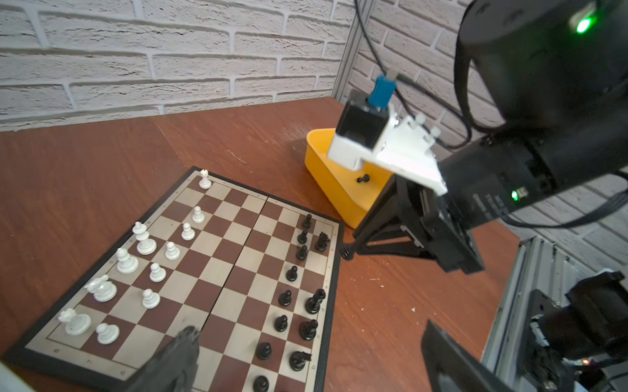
In this image, the depth of point 288,13 is roughly 593mm.
The distance between the lens and point 414,322 is 340mm.
Between point 399,275 and point 399,374, the lens is nearest to point 399,374.
The camera depth at point 68,208 is 312mm.
